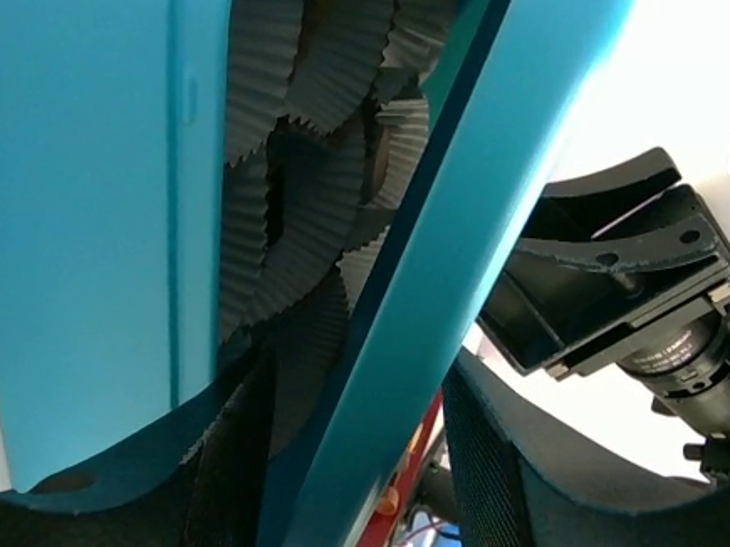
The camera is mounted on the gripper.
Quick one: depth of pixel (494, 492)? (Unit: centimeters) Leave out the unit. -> 8.6
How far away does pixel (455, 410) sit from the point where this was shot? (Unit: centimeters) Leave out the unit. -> 11.7
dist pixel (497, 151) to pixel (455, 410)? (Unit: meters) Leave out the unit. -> 0.046
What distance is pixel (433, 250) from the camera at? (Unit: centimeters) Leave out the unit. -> 10.3
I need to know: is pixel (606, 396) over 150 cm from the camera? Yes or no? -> No
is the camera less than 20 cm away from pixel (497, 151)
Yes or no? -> Yes
